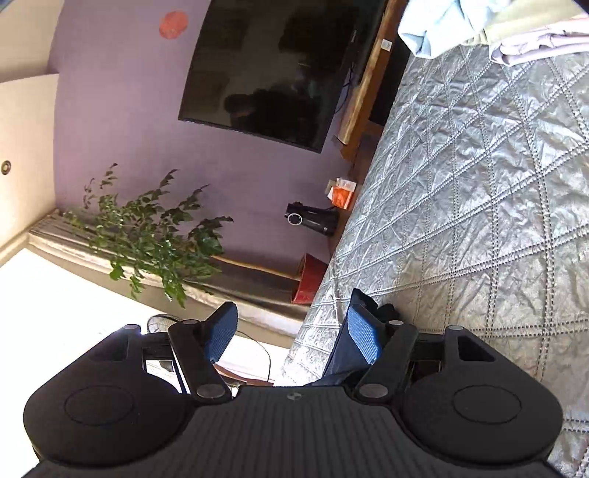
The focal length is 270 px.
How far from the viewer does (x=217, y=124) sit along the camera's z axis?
1.047 m

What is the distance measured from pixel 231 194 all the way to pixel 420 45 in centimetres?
137.7

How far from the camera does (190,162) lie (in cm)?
135.3

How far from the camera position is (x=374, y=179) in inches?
18.14

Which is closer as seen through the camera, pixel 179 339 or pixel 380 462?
pixel 380 462

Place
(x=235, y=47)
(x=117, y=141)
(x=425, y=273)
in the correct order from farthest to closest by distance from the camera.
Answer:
(x=117, y=141), (x=235, y=47), (x=425, y=273)

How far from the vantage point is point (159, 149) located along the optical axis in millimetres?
1309

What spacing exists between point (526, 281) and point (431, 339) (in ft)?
0.344

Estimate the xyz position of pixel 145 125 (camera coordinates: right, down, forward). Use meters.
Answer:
(-0.816, -0.670, 1.249)

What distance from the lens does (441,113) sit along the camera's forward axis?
0.266 m

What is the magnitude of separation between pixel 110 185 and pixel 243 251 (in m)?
0.928

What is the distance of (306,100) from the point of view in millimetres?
1000

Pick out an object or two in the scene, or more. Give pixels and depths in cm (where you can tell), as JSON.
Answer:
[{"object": "red plant pot", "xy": [307, 277], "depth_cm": 123.2}, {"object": "garment", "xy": [340, 361]}]

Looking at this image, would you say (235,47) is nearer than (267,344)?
Yes

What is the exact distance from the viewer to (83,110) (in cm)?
118.6

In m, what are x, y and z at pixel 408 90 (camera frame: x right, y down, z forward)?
(0.191, -0.263, 0.380)

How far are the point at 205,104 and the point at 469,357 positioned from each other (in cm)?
120.4

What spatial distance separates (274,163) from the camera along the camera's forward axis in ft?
4.525
